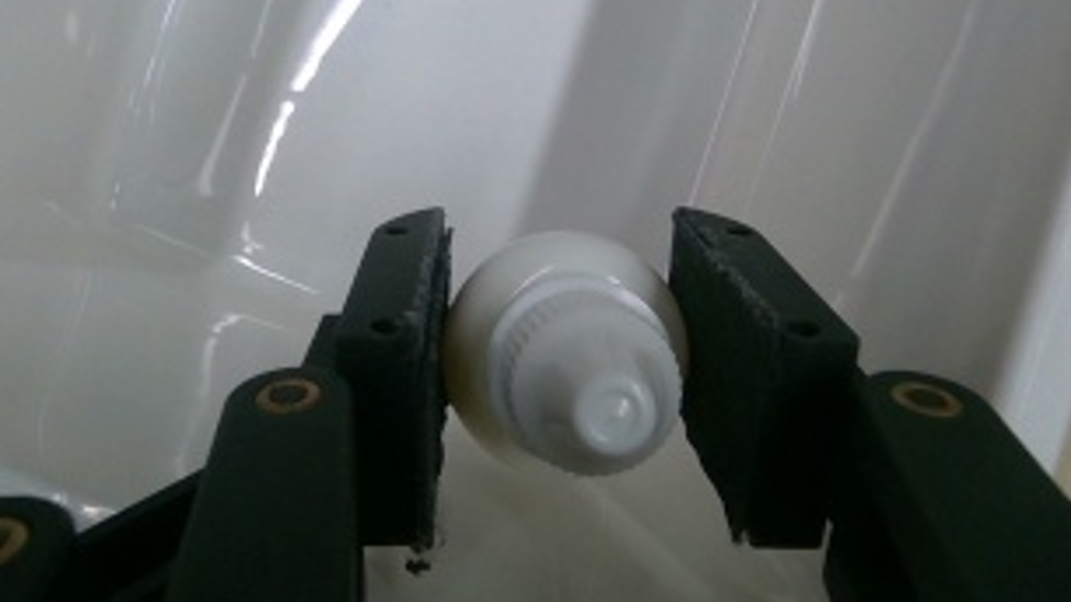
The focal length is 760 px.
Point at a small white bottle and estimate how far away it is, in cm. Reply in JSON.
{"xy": [561, 344], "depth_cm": 8.2}
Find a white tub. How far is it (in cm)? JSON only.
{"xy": [166, 36], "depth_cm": 21.0}
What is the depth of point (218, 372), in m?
0.206
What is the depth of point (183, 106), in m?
0.209
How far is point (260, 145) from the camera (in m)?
0.208
